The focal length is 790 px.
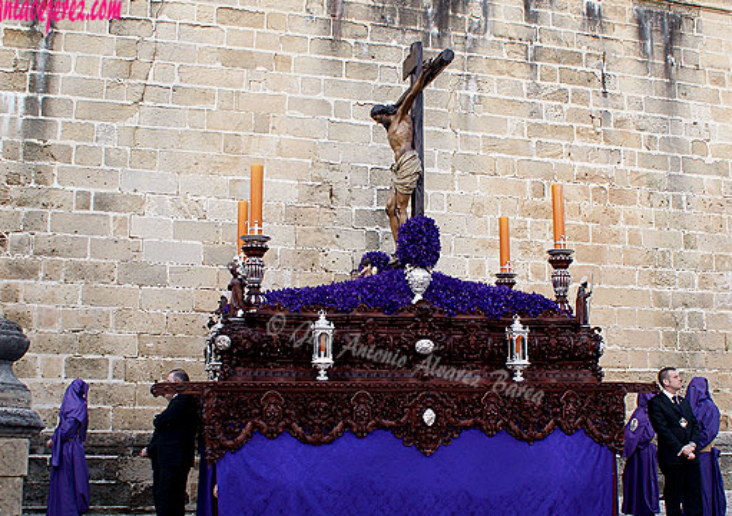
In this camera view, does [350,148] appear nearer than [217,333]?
No

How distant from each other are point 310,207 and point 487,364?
4.25 metres

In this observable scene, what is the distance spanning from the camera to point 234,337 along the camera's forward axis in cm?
556

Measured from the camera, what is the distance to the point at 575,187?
1045cm

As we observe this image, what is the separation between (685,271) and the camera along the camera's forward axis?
34.8ft

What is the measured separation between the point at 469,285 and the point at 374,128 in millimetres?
4164

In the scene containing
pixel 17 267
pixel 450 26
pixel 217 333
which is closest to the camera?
pixel 217 333

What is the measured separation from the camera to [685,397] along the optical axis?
6.98 meters

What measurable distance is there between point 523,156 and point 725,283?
3.36 meters

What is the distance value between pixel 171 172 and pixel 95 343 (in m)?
2.11

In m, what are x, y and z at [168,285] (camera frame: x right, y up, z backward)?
(-2.23, -0.32, -8.98)

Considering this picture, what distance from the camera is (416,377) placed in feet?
19.0

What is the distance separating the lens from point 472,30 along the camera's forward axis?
10.5m

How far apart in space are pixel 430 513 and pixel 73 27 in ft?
22.7

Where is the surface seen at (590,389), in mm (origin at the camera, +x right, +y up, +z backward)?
(1726, -1005, -5962)

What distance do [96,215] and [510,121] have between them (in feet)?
17.4

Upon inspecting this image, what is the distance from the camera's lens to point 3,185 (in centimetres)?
880

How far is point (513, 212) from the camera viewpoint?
10212mm

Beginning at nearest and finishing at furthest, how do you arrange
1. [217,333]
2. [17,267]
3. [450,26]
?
[217,333], [17,267], [450,26]

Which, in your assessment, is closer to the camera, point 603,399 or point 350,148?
point 603,399

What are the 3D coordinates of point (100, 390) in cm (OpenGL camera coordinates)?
(-289, -145, -861)

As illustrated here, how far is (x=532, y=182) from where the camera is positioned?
10337mm

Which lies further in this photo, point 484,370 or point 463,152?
point 463,152
